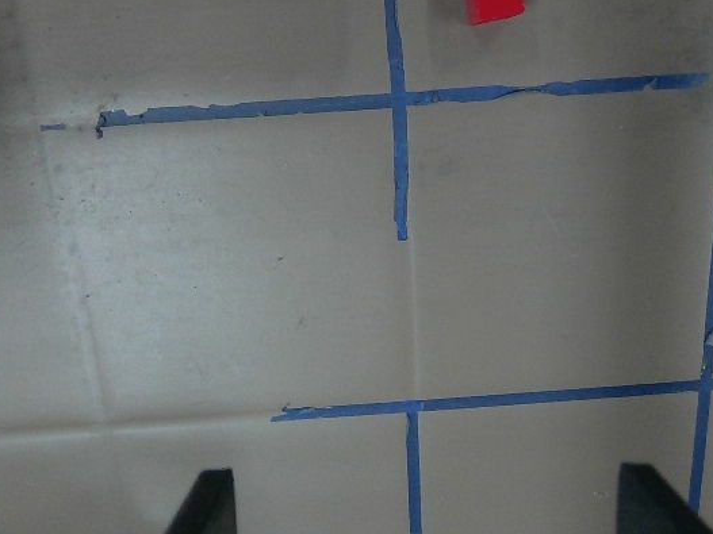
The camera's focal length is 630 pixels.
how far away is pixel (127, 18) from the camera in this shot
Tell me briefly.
Pixel (127, 18) has a depth from the camera of 42.5 cm.
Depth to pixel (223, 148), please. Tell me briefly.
The range from the camera to pixel (223, 148) is 44.9 cm.
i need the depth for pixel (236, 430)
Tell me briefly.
In this image, the depth of pixel (236, 430) is roughly 51.2 cm.
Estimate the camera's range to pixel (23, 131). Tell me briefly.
Measured from the camera, pixel (23, 131) is 44.6 cm away.
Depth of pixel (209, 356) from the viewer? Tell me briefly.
Seen from the camera, pixel (209, 356) lies at a depth of 49.4 cm.
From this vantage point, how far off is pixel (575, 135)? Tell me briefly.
In camera coordinates, pixel (575, 135) has a depth of 44.6 cm.
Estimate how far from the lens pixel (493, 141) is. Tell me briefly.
In this image, the depth of pixel (493, 141) is roughly 44.7 cm.
